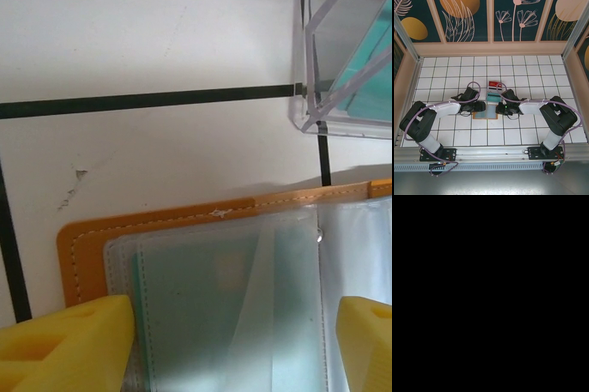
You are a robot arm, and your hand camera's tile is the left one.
[INFO] in-plane offset from the gripper's centerline to the card holder at (215, 229): 0.006 meters left, then 0.017 meters up
[INFO] TCP to the card holder at (215, 229) along tool axis: 0.015 meters
